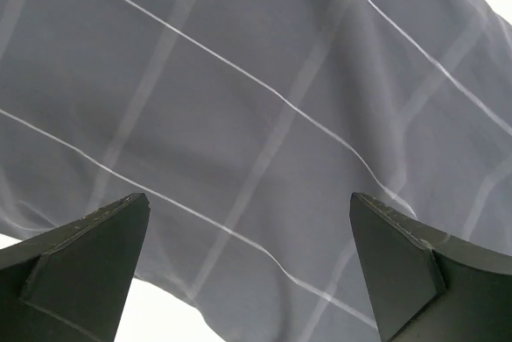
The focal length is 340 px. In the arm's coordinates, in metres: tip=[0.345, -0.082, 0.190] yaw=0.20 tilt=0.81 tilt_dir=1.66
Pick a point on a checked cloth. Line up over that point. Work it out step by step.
Checked cloth: at (266, 79)
Going straight down, the gripper lands at: (237, 176)
Offset right in the picture ≈ 0.020 m
Offset up in the picture ≈ 0.063 m
Picture right, in the arm's axes = (cos(yaw), sin(yaw)) = (cos(0.20), sin(0.20)) = (0.980, 0.199)
Picture up, in the arm's axes = (-sin(yaw), cos(yaw)) = (-0.199, 0.980)
Move = offset right × picture right + offset up × picture up = 0.020 × (0.980, 0.199) + 0.063 × (-0.199, 0.980) = (0.007, 0.066) m
New position = tip + move = (0.345, -0.082) + (0.007, 0.066) = (0.352, -0.016) m
Length of the move = √(0.007² + 0.066²) = 0.066 m
Lined up before moving (within 0.02 m)? 0.066 ≥ 0.02, so no
